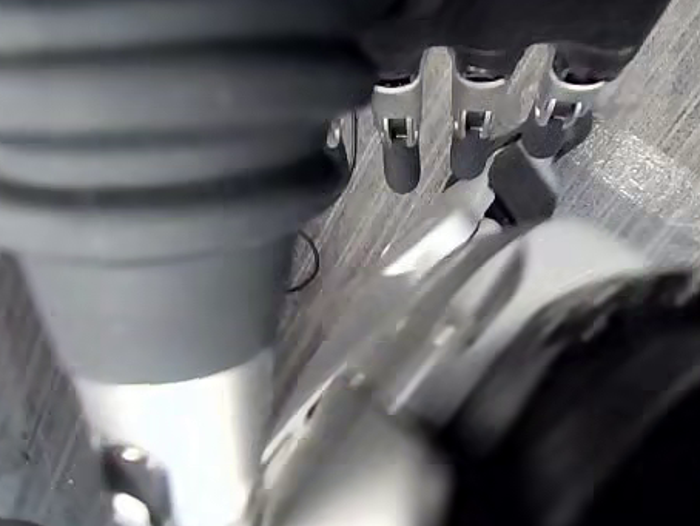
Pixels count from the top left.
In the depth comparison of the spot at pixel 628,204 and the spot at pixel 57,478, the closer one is the spot at pixel 628,204.
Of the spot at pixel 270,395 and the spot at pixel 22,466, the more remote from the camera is the spot at pixel 22,466.
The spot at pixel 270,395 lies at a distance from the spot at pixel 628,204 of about 0.604m.
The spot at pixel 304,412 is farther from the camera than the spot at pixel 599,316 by 0.026m.
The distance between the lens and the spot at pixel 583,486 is 0.089m.
